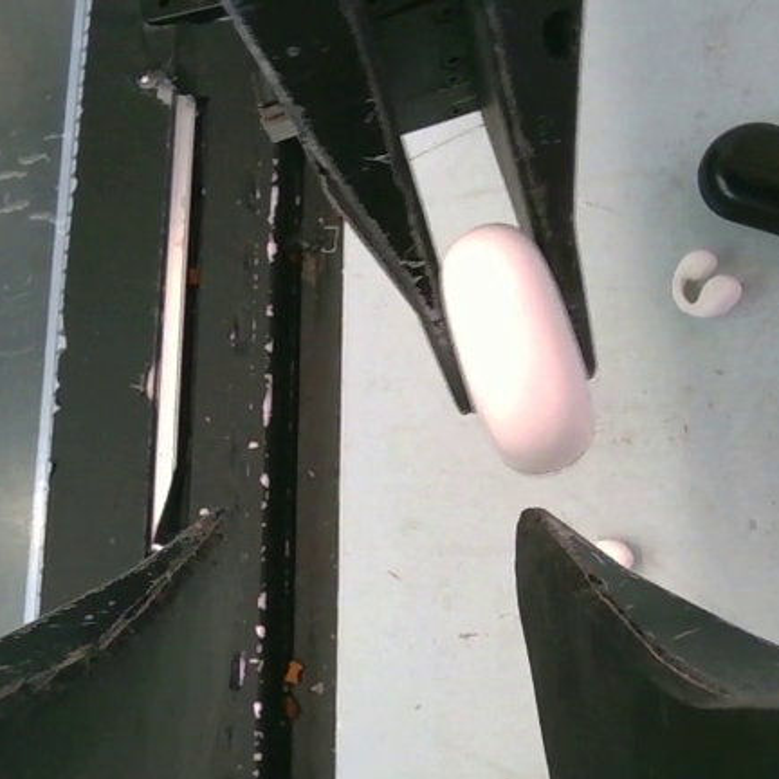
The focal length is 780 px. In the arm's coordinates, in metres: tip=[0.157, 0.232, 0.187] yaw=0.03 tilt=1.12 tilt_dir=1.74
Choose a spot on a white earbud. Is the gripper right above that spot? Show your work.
White earbud: at (720, 293)
Spot straight below the gripper: (506, 565)
Error right in the picture ≈ 0.089 m
Error up in the picture ≈ 0.101 m
Picture right, in the arm's axes = (cos(yaw), sin(yaw)) = (cos(0.03), sin(0.03)) = (1.000, 0.030)
Picture up, in the arm's axes = (-sin(yaw), cos(yaw)) = (-0.030, 1.000)
Move = error right * picture right + error up * picture up = 0.089 * (1.000, 0.030) + 0.101 * (-0.030, 1.000) = (0.086, 0.104) m
New position = tip + move = (0.157, 0.232) + (0.086, 0.104) = (0.243, 0.336) m
Distance to move = sqrt(0.086^2 + 0.104^2) = 0.135 m
Lined up (within 0.02 m)? 0.135 >= 0.02, so no
